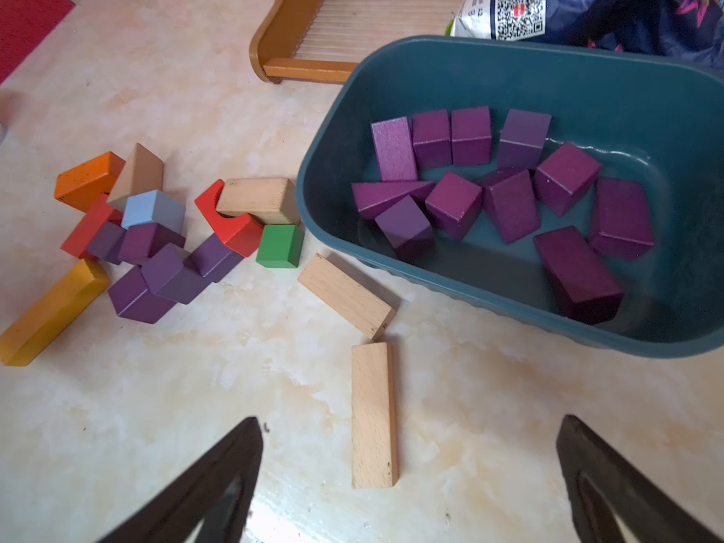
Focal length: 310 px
How wide is the tan plank from the gripper's point of view? Tell me briefly. Approximately 1.1 inches.
Please identify which of the tan plank and the storage bin is nearest the camera. Tell me briefly. That would be the storage bin.
Could you estimate how far the shelf rack is from the camera? Tell me briefly. I'd say 11.9 inches.
What distance is the dozen from the camera at? Tell me briefly. Close to 8.2 inches.
